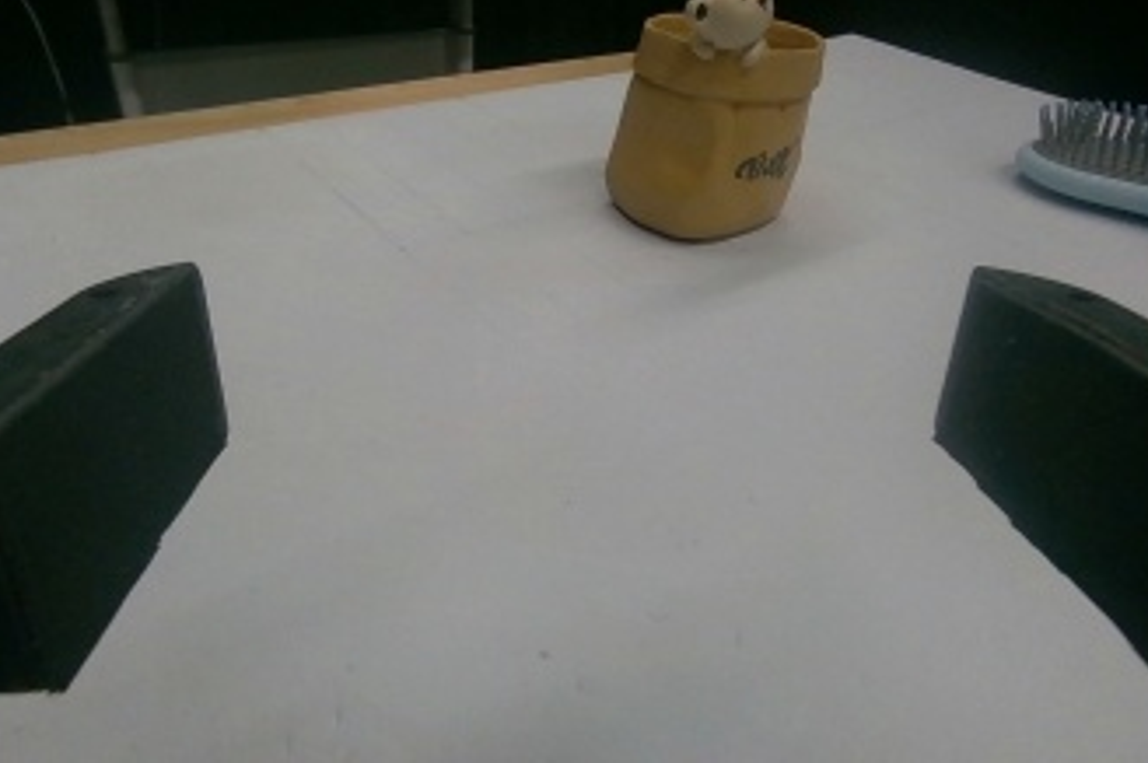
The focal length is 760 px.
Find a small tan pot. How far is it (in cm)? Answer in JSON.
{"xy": [712, 131], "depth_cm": 29.3}
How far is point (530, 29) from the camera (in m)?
2.349
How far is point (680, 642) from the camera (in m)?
0.165
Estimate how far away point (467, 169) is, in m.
0.368
